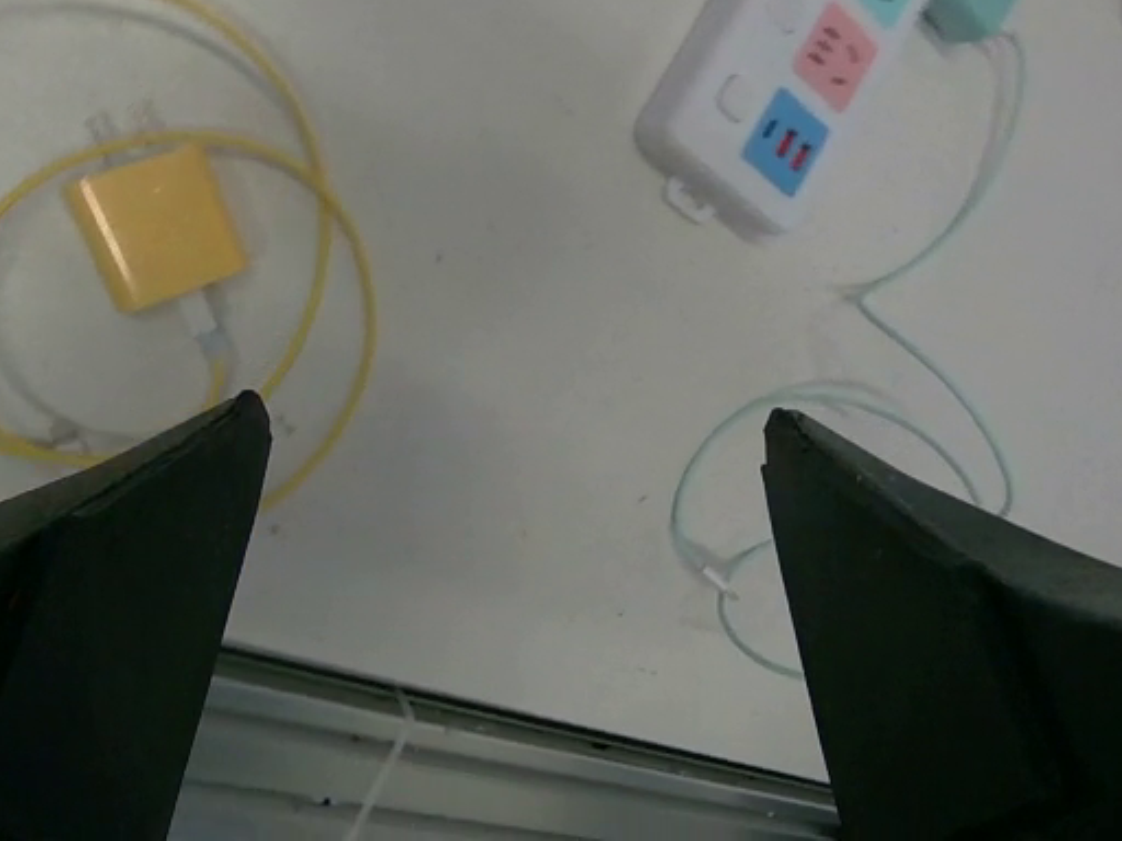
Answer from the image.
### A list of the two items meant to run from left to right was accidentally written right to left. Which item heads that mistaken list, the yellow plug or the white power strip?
the white power strip

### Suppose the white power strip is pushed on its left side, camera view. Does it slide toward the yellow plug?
no

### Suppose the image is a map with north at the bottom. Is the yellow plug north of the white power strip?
yes

